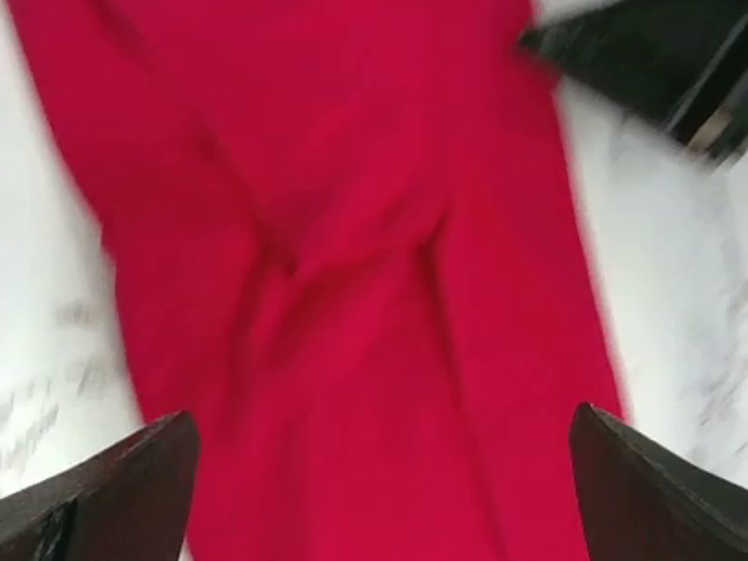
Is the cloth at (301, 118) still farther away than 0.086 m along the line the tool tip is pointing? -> yes
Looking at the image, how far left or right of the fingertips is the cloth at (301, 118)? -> left: 3.3 cm
